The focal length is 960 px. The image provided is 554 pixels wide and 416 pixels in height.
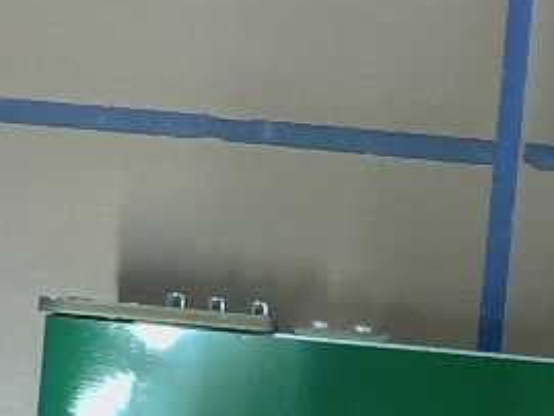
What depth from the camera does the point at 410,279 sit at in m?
0.40

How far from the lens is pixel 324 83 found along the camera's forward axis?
1.351 ft

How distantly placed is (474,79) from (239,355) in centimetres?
16.0

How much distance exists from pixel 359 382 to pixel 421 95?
13.6cm

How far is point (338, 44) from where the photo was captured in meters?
0.41

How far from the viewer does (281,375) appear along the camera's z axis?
335mm

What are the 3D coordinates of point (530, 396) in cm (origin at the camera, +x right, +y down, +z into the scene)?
(8.9, 6.6, 33.0)

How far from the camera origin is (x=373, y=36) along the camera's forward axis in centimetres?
41.3

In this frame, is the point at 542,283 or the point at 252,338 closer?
the point at 252,338

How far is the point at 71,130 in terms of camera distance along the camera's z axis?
415mm

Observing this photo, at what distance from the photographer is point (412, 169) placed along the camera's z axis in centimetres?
40.6

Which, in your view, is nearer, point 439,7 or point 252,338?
point 252,338

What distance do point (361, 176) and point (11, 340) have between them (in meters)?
0.16

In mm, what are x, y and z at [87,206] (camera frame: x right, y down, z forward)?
(-80, 0, 411)

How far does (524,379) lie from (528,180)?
0.340 feet

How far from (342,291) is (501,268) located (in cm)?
6.7

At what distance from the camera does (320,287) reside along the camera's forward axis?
1.324 feet

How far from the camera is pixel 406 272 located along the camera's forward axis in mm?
402

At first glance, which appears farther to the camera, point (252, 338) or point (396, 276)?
point (396, 276)

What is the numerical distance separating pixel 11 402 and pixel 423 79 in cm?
22.1

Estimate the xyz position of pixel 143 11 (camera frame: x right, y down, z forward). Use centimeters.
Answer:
(-5.6, -8.2, 41.8)
